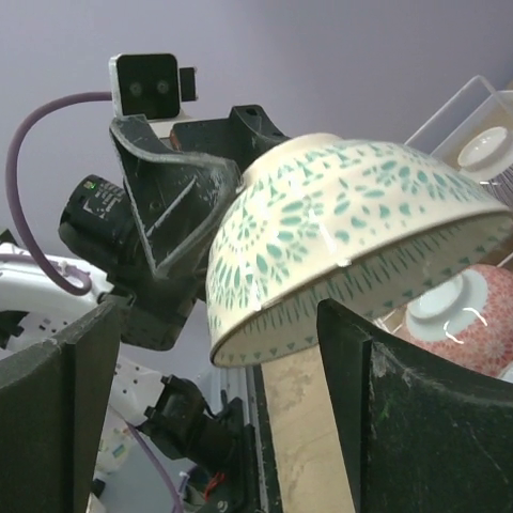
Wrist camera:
In the left-right direction, the red-and-white patterned bowl @ (x=487, y=315) is displaced from the claw by 7.6 inches right.
